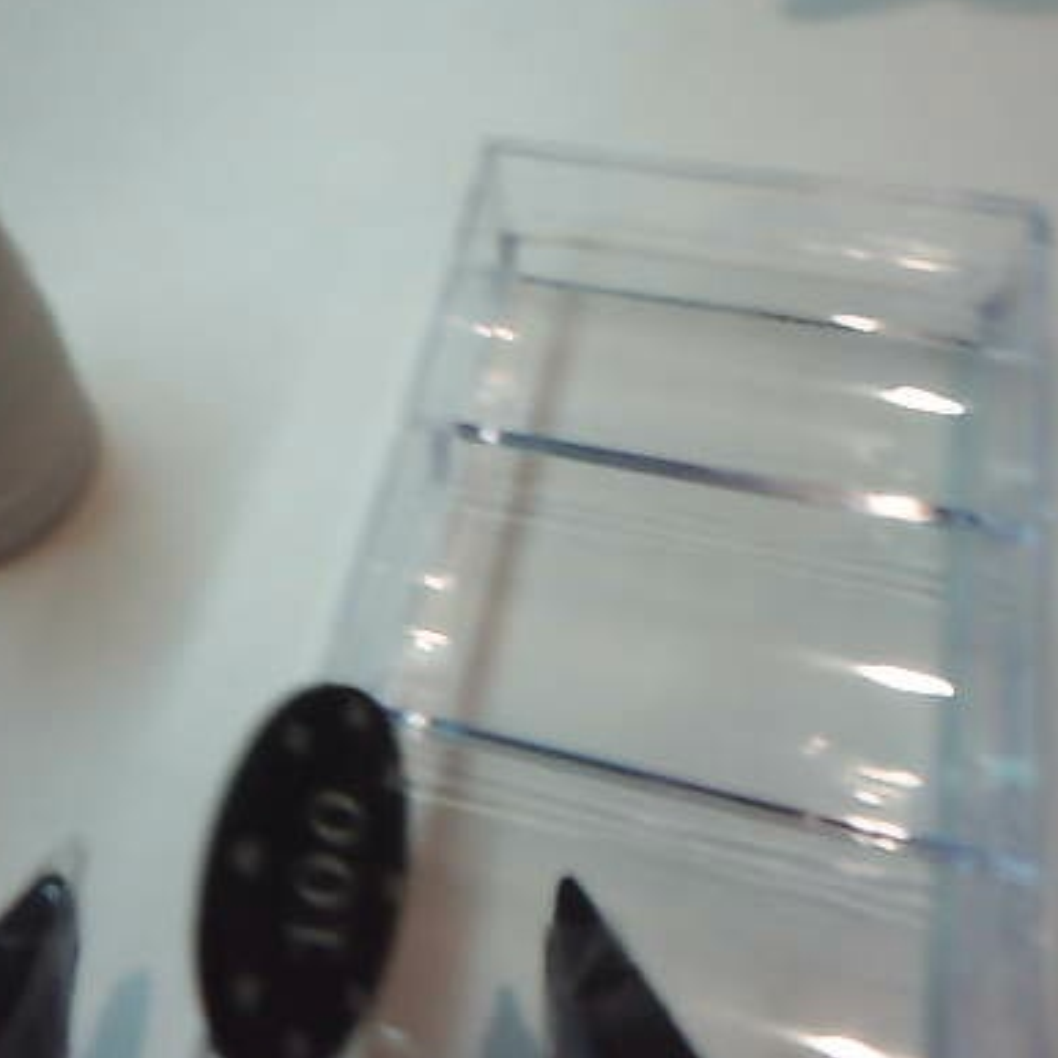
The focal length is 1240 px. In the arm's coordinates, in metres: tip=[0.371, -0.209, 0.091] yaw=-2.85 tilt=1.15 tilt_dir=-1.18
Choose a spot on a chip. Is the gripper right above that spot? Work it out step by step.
Chip: at (302, 875)
Spot straight below the gripper: (435, 1053)
Offset right in the image ≈ -0.007 m
Offset up in the image ≈ 0.011 m
Image right, in the arm's axes = (cos(yaw), sin(yaw)) = (cos(-2.85), sin(-2.85)) = (-0.958, -0.287)
Image up, in the arm's axes = (-sin(yaw), cos(yaw)) = (0.287, -0.958)
Move = offset right × image right + offset up × image up = -0.007 × (-0.958, -0.287) + 0.011 × (0.287, -0.958) = (0.010, -0.009) m
Target = tip + move = (0.371, -0.209) + (0.010, -0.009) = (0.381, -0.218) m
Length of the move = √(0.010² + (-0.009)²) = 0.013 m
Lined up (within 0.02 m)? 0.013 < 0.02, so yes
